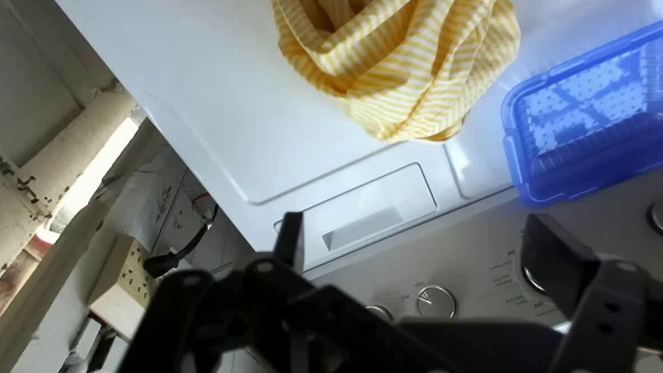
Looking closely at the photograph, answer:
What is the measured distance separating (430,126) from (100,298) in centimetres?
48.8

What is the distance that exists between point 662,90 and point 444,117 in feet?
0.995

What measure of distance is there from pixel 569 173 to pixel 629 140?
8.8 cm

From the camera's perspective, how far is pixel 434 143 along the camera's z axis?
478 millimetres

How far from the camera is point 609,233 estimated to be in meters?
0.509

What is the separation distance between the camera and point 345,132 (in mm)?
509

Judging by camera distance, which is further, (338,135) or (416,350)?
(338,135)

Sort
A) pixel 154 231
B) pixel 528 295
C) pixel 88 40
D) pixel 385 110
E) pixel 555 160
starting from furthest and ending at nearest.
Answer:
1. pixel 154 231
2. pixel 555 160
3. pixel 528 295
4. pixel 88 40
5. pixel 385 110

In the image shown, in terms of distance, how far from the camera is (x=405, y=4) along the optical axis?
328 millimetres

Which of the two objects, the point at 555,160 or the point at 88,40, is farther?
the point at 555,160

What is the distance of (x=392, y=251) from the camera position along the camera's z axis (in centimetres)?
59.1

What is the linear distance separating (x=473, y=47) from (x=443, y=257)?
28.9cm

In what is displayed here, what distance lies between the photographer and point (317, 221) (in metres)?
0.580

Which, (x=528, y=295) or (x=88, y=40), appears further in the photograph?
(x=528, y=295)

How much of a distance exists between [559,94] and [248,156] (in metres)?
0.394

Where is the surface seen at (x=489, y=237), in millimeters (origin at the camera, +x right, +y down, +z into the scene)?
(214, 69, 552)

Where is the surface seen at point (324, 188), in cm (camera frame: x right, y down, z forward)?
(-0.9, 0.3, 55.2)

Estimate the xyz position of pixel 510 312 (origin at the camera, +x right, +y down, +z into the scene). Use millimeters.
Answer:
(223, 157, 509)

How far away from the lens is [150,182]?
2.514 ft

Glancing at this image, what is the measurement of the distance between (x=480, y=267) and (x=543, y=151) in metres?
0.178

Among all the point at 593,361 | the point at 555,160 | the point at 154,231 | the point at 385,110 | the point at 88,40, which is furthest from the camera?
the point at 154,231

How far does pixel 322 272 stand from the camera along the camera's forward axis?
2.008ft

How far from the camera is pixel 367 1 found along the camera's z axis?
0.384 metres
